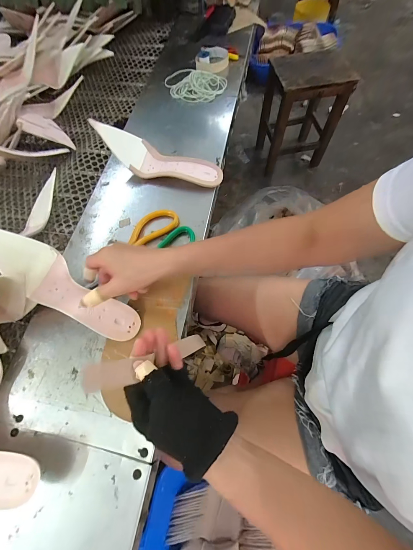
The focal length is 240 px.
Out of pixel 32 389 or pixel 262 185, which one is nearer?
pixel 32 389

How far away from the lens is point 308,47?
1467 millimetres

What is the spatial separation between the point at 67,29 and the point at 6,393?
949 millimetres

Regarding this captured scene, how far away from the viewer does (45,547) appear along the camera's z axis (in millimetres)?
268

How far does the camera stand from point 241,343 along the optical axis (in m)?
0.774

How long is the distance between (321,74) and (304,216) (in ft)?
3.662

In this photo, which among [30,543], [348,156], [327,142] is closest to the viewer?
[30,543]

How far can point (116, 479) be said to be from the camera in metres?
0.292

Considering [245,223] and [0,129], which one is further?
[245,223]

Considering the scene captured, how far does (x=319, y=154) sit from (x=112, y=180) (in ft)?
4.344

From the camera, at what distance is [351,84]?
102.9 centimetres

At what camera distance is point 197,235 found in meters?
0.424

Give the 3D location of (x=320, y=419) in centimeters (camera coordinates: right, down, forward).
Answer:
(16.5, 20.9, 35.0)

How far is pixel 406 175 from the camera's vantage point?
8.57 inches

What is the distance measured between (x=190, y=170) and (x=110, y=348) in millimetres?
339

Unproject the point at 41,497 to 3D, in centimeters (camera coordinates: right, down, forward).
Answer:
(-19.7, 26.5, 28.8)

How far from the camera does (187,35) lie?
68.7 cm

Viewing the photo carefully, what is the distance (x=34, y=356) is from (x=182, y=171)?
0.386 m

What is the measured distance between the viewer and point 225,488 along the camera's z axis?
212 millimetres

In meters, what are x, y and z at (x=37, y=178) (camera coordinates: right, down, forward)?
(-0.366, -0.209, 0.524)

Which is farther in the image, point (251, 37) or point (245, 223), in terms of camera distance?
point (245, 223)

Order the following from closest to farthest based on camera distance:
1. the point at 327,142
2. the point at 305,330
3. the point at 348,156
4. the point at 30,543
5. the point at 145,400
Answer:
1. the point at 145,400
2. the point at 30,543
3. the point at 305,330
4. the point at 327,142
5. the point at 348,156

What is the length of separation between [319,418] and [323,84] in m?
1.193
